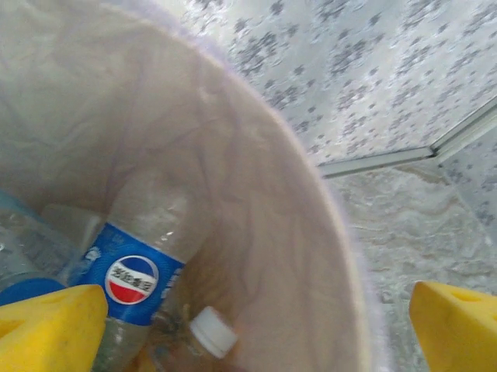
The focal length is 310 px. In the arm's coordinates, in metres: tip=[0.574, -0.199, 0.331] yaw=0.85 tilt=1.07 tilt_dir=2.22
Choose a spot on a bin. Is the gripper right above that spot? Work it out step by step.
Bin: at (294, 232)
Going straight down, the gripper lands at: (190, 346)
Error right in the picture ≈ 0.030 m
Error up in the picture ≈ 0.041 m
Picture right, in the arm's axes = (cos(yaw), sin(yaw)) = (cos(0.85), sin(0.85)) = (0.660, 0.751)
Picture up, in the arm's axes = (-sin(yaw), cos(yaw)) = (-0.751, 0.660)
Move = error right * picture right + error up * picture up = 0.030 * (0.660, 0.751) + 0.041 * (-0.751, 0.660) = (-0.011, 0.050) m
New position = tip + move = (0.574, -0.199) + (-0.011, 0.050) = (0.563, -0.149) m
Distance to move = sqrt((-0.011)^2 + 0.050^2) = 0.051 m
Lined up (within 0.02 m)? 0.051 >= 0.02, so no
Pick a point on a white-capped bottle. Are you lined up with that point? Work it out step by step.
White-capped bottle: at (207, 332)
Going straight down, the gripper lands at: (190, 346)
Error right in the picture ≈ 0.009 m
Error up in the picture ≈ 0.008 m
Picture right, in the arm's axes = (cos(yaw), sin(yaw)) = (cos(0.85), sin(0.85)) = (0.660, 0.751)
Picture up, in the arm's axes = (-sin(yaw), cos(yaw)) = (-0.751, 0.660)
Move = error right * picture right + error up * picture up = 0.009 * (0.660, 0.751) + 0.008 * (-0.751, 0.660) = (0.000, 0.012) m
New position = tip + move = (0.574, -0.199) + (0.000, 0.012) = (0.574, -0.187) m
Distance to move = sqrt(0.000^2 + 0.012^2) = 0.012 m
Lined up (within 0.02 m)? 0.012 < 0.02, so yes
